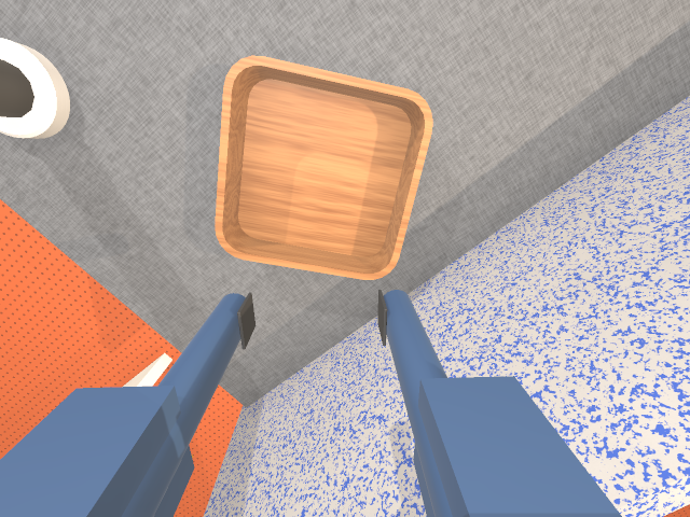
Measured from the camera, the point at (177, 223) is 37.9 cm away.
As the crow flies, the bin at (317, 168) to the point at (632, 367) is 31.4 cm.
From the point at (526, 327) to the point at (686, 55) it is 36.1 cm.
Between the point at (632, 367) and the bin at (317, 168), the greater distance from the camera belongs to the bin at (317, 168).
